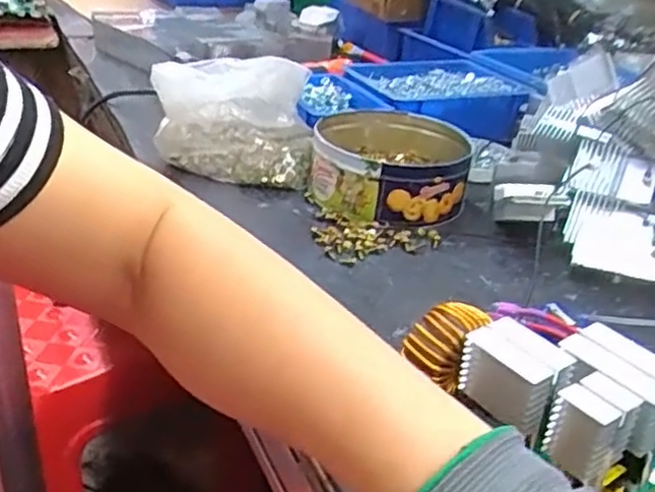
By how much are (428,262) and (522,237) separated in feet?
0.331

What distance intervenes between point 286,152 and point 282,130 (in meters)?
0.022

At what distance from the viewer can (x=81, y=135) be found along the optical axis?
323 mm

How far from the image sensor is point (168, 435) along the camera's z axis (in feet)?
3.025

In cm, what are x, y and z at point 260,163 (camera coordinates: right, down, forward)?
(-6.4, -8.0, 66.8)

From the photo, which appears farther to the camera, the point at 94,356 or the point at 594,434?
the point at 94,356

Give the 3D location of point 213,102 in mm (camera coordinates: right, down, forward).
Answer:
(-102, -129, 624)

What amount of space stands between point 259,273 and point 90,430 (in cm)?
62.0

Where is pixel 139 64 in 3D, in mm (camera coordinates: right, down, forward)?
(-274, -264, 1012)

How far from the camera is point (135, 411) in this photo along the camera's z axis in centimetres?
89.7

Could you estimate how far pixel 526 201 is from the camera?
593mm

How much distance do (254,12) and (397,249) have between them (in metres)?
0.687

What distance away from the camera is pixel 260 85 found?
0.639 m

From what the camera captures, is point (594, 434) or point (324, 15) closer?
point (594, 434)

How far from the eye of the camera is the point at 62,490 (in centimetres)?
82.5

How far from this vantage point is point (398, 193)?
1.955ft

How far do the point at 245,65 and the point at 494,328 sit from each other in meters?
0.383

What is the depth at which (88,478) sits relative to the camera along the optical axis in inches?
33.68

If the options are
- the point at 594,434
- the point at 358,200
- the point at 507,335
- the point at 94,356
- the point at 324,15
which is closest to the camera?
the point at 594,434

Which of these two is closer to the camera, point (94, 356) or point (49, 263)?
point (49, 263)

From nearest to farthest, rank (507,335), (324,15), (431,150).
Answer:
(507,335), (431,150), (324,15)

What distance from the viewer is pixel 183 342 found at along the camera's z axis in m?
0.314

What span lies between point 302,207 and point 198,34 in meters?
0.488
